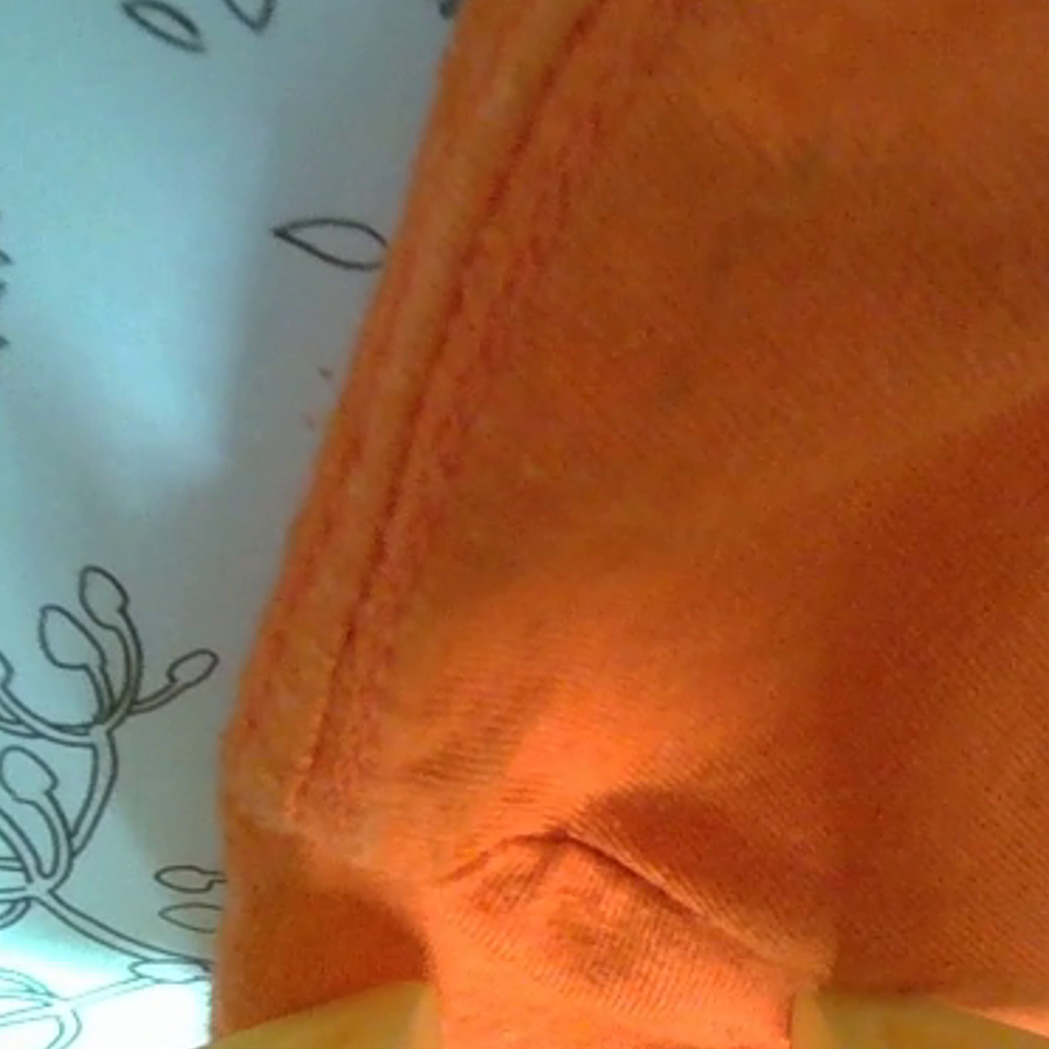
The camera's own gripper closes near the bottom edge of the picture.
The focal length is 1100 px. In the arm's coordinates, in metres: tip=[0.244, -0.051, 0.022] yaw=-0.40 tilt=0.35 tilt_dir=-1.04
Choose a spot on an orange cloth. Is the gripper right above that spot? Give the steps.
Orange cloth: at (892, 537)
Going straight down, the gripper lands at: (620, 1027)
Offset right in the image ~ 0.021 m
Offset up in the image ~ 0.042 m
Image right, in the arm's axes = (cos(yaw), sin(yaw)) = (cos(-0.40), sin(-0.40)) = (0.921, -0.389)
Image up, in the arm's axes = (-sin(yaw), cos(yaw)) = (0.389, 0.921)
Move = offset right * image right + offset up * image up = 0.021 * (0.921, -0.389) + 0.042 * (0.389, 0.921) = (0.036, 0.031) m
New position = tip + move = (0.244, -0.051) + (0.036, 0.031) = (0.280, -0.020) m
Distance to move = sqrt(0.036**2 + 0.031**2) = 0.048 m
Lined up (within 0.02 m)? 0.048 >= 0.02, so no
